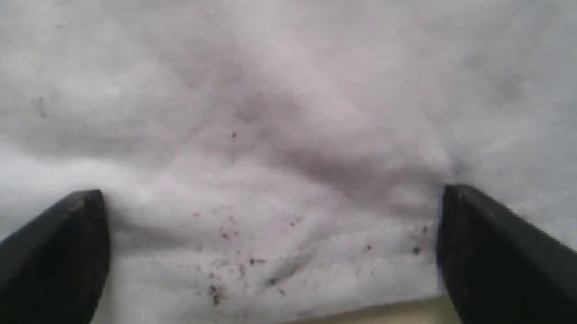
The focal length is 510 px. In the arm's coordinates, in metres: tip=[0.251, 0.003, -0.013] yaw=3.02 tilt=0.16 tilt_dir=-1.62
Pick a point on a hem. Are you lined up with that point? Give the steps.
Hem: at (281, 279)
Going straight down, the gripper lands at: (276, 224)
Error right in the image ≈ 0.002 m
Error up in the image ≈ -0.013 m
Image right, in the arm's axes = (cos(yaw), sin(yaw)) = (cos(3.02), sin(3.02)) = (-0.993, 0.121)
Image up, in the arm's axes = (-sin(yaw), cos(yaw)) = (-0.121, -0.993)
Move = error right × image right + error up × image up = 0.002 × (-0.993, 0.121) + (-0.013) × (-0.121, -0.993) = (0.000, 0.013) m
Target = tip + move = (0.251, 0.003) + (0.000, 0.013) = (0.251, 0.016) m
Distance to move = √(0.000² + 0.013²) = 0.013 m
Lined up (within 0.02 m)? 0.013 < 0.02, so yes
